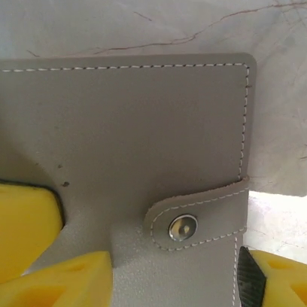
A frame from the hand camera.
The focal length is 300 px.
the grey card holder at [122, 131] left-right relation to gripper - left
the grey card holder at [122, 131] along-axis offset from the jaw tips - 0.011 meters
